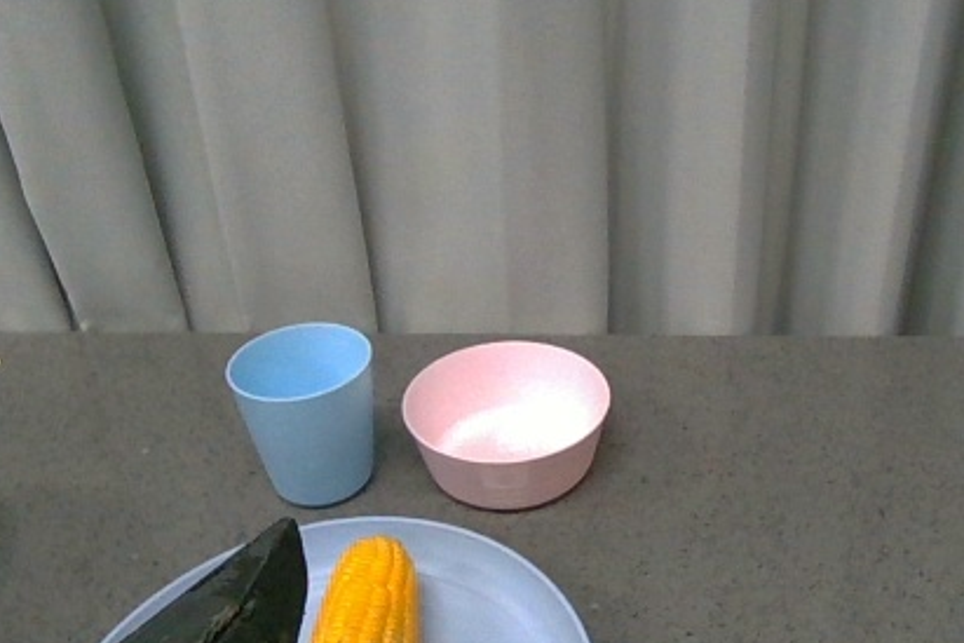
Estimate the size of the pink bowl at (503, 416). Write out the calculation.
Real size ≈ 11.3 cm
Edge pixels: (406, 424), (601, 424)
Size in pixels = 601 − 406 = 195 px
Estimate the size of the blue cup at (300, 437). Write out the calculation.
Real size ≈ 10.3 cm
Edge pixels: (298, 324), (302, 505)
Size in pixels = √((302 − 298)² + (505 − 324)²) = 181 px
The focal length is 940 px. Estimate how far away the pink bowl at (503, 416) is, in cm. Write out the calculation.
Distance from the camera = focal length × real size / size in pixels = 940 × 11.3 / 195 = 54.5 cm
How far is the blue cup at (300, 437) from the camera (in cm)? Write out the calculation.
Distance from the camera = focal length × real size / size in pixels = 940 × 10.3 / 181 = 53.5 cm
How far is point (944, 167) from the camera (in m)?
0.668
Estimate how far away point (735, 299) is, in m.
0.683
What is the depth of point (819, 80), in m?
0.634
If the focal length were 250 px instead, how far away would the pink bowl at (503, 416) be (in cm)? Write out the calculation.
Distance from the camera = focal length × real size / size in pixels = 250 × 11.3 / 195 = 14.5 cm
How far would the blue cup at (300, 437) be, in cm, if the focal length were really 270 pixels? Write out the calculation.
Distance from the camera = focal length × real size / size in pixels = 270 × 10.3 / 181 = 15.4 cm
